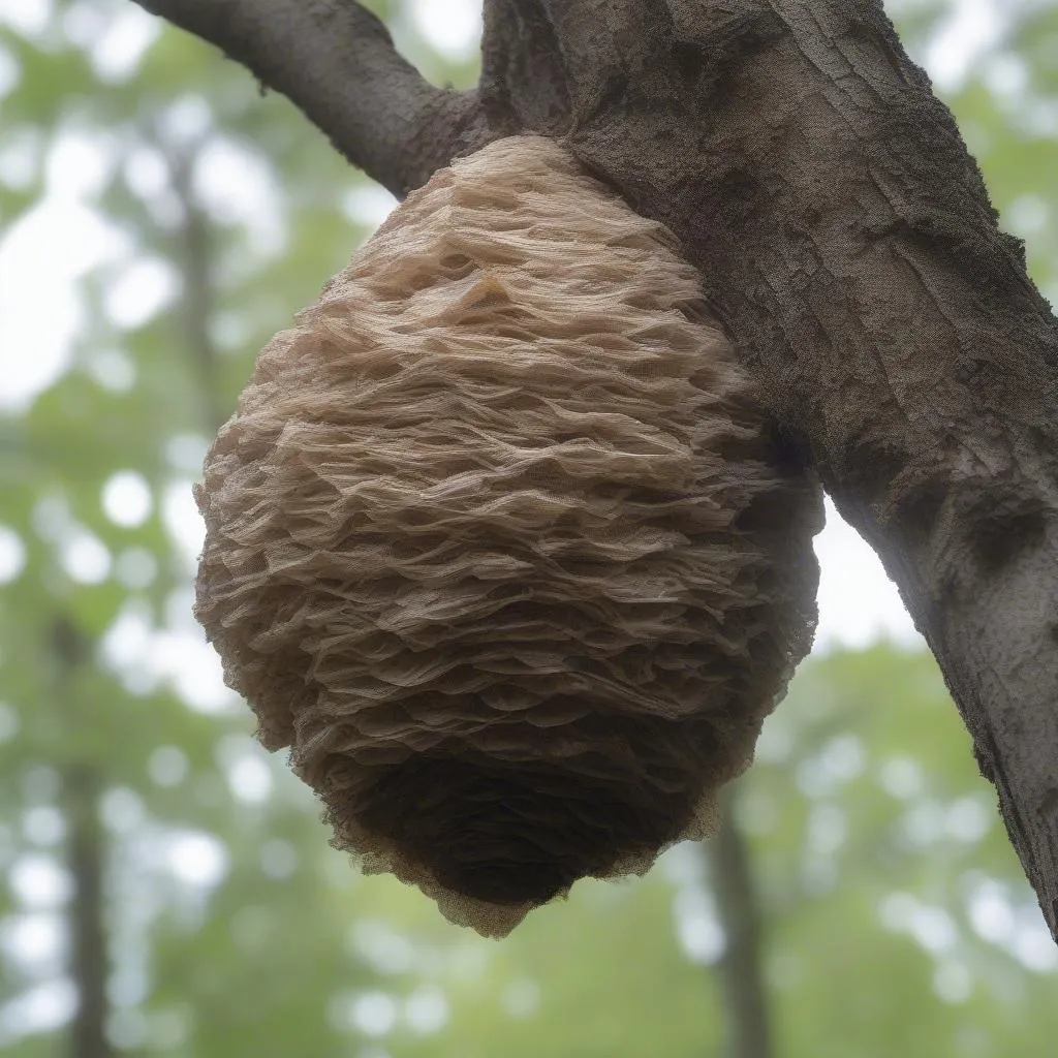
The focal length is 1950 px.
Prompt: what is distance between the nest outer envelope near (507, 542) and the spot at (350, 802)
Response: Around 7.8 inches.

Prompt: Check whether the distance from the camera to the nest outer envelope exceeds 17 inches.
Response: yes

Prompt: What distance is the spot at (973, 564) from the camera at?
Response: Somewhere near 37.8 inches.

